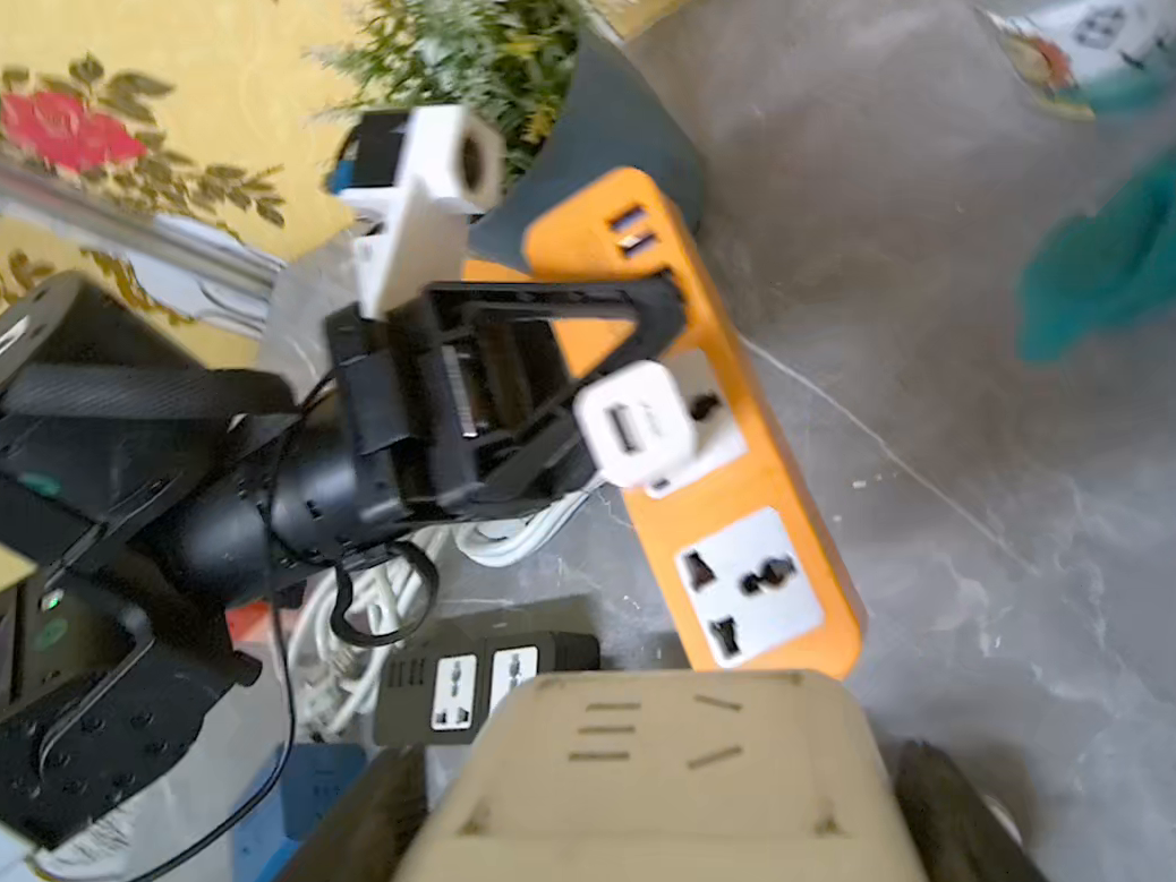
**Out of the white cube socket and the white plug, which one is the farther away?**
My answer is the white plug.

**What would you say the width of the white plug is?**
About 1.1 inches, judging by the image.

